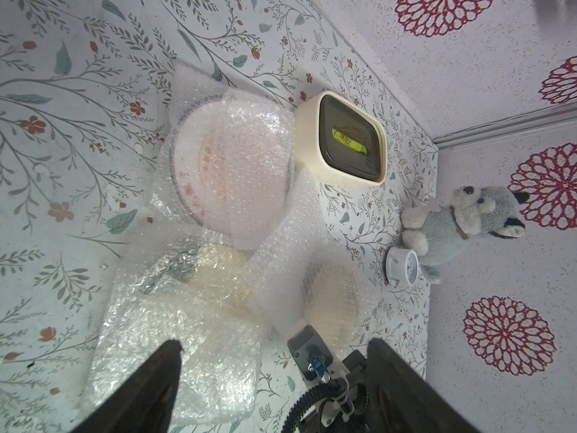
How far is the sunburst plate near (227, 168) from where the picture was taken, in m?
approximately 0.306 m
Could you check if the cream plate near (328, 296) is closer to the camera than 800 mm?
yes
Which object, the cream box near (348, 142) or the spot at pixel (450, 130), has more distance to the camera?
the spot at pixel (450, 130)
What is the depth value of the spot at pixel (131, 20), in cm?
approximately 26.0 cm
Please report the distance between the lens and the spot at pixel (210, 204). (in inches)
approximately 11.6 in
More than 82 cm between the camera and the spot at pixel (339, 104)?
no
